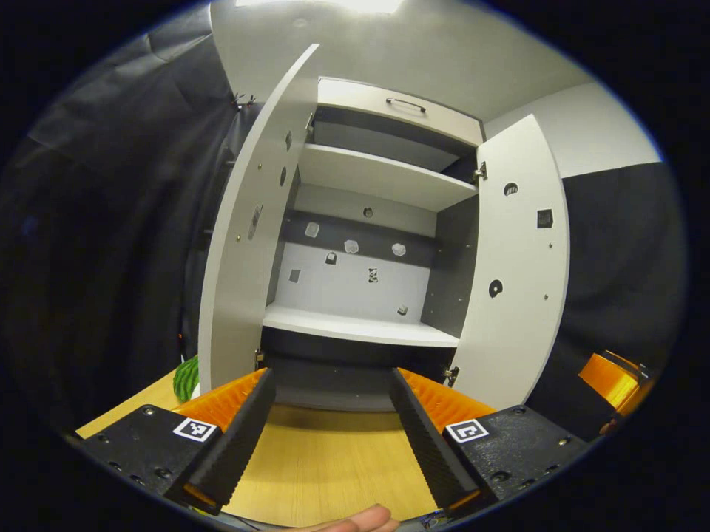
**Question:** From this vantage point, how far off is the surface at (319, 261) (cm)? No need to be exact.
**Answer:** 20 cm

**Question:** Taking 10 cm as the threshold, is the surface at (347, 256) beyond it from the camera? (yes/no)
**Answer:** yes

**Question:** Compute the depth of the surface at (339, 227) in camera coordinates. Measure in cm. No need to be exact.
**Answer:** 20 cm

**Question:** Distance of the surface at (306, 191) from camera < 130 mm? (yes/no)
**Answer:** no

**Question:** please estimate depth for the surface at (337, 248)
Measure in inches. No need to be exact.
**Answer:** 8 in

